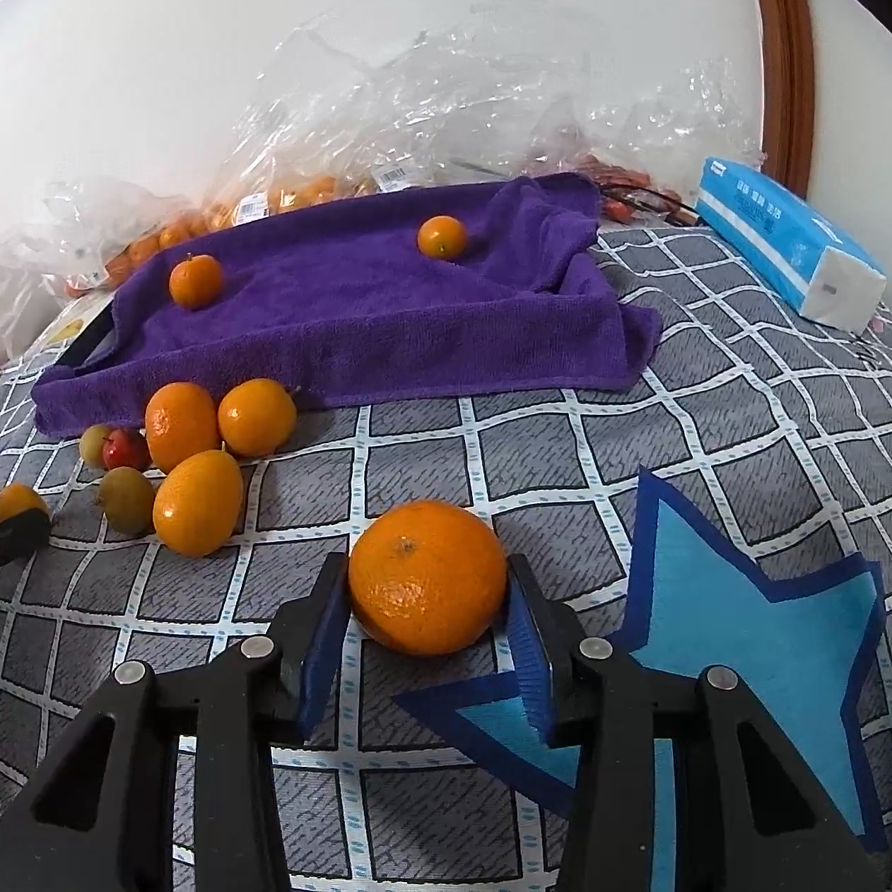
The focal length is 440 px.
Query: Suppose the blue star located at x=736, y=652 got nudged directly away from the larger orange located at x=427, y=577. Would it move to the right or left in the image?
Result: right
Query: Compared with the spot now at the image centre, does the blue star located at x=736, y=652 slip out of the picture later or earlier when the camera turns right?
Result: later
